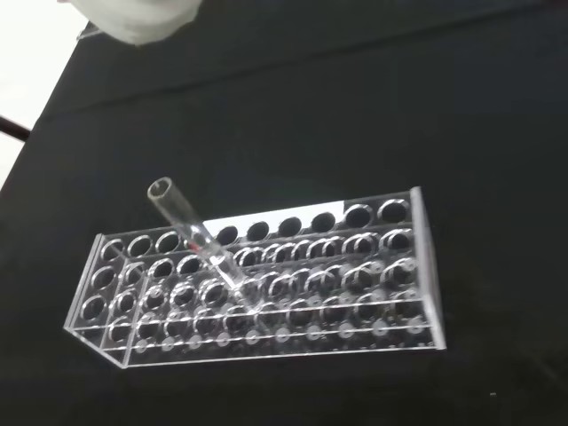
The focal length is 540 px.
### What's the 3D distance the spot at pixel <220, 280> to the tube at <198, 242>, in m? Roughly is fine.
Straight line: 0.04 metres.

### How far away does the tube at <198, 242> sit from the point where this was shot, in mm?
Around 336 millimetres.

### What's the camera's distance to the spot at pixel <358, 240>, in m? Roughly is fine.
Somewhere near 0.36 metres.

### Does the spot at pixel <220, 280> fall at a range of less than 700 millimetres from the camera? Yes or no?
Yes.

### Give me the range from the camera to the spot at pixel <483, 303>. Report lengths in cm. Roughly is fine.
The depth is 37 centimetres.

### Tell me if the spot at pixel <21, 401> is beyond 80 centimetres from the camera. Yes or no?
No.

